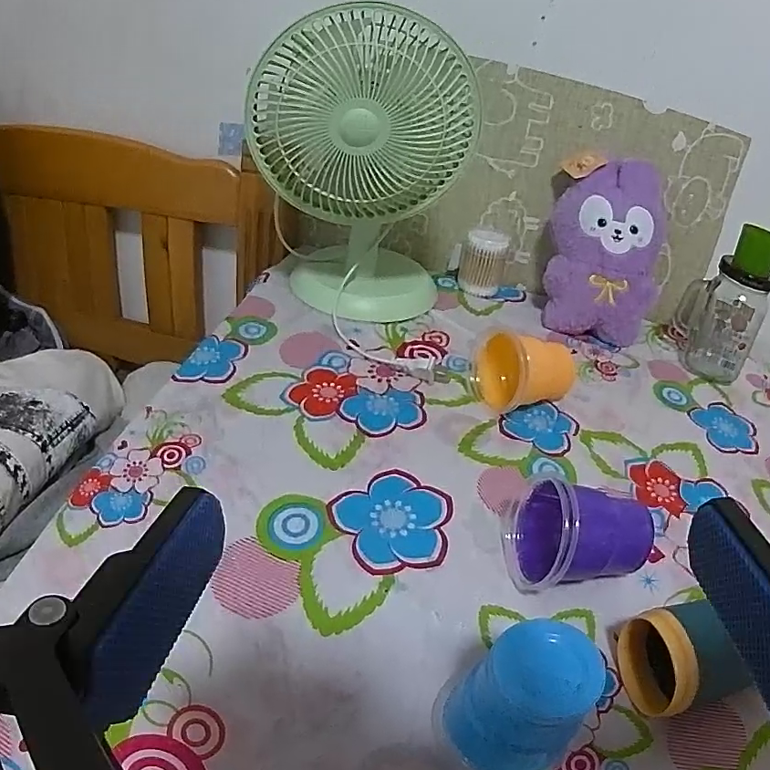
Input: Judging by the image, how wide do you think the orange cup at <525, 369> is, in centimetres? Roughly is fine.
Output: About 6 centimetres across.
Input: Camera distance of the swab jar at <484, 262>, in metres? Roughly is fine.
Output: The swab jar at <484, 262> sits about 0.69 metres away.
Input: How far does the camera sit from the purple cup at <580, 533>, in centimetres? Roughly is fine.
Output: Somewhere near 31 centimetres.
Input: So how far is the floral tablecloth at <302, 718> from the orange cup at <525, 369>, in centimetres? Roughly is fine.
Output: Just about 32 centimetres.
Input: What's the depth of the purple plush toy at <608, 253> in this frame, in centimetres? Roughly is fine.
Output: About 62 centimetres.
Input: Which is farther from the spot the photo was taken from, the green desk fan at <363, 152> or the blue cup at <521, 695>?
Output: The green desk fan, I'd say.
